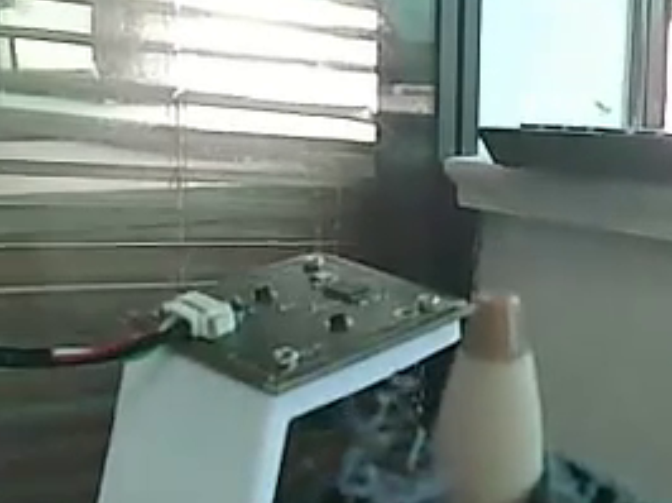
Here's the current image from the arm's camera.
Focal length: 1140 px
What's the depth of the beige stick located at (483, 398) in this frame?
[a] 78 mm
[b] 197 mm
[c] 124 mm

[c] 124 mm

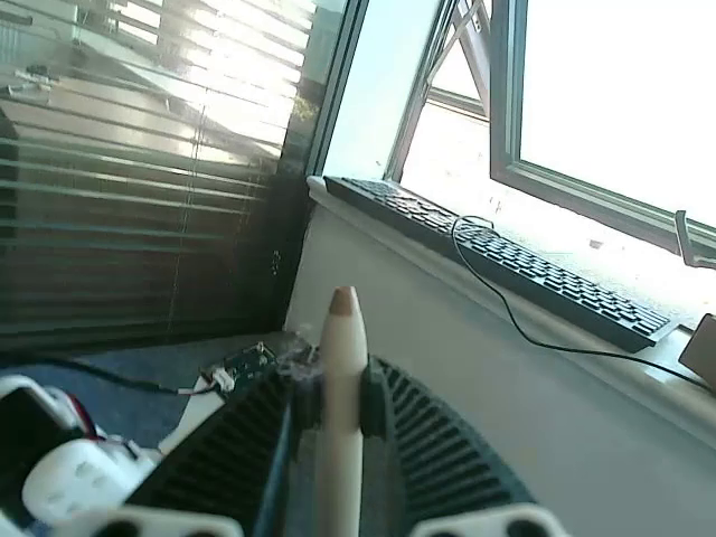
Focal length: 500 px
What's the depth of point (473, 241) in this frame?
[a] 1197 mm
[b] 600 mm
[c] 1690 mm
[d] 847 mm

[b] 600 mm

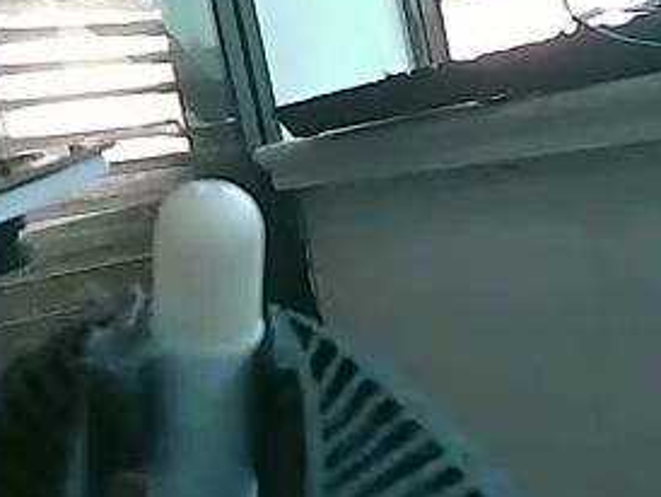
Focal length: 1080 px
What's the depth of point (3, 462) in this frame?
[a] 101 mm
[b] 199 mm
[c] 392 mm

[a] 101 mm

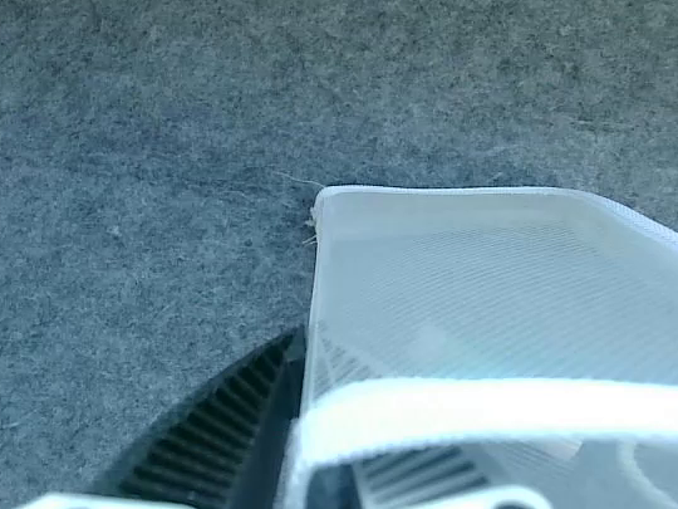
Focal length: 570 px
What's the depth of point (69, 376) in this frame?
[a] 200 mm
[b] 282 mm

[b] 282 mm

